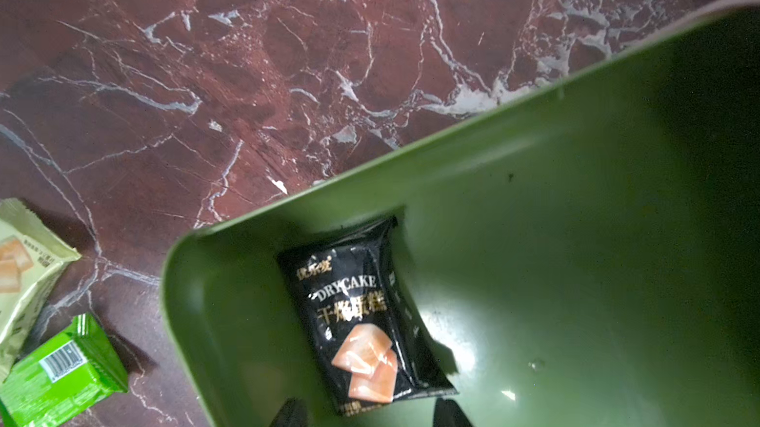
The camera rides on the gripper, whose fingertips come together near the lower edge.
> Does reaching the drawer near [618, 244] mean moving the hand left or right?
right
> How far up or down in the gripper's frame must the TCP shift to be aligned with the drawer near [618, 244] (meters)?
0.03 meters up
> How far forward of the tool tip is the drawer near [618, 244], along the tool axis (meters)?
0.05 meters
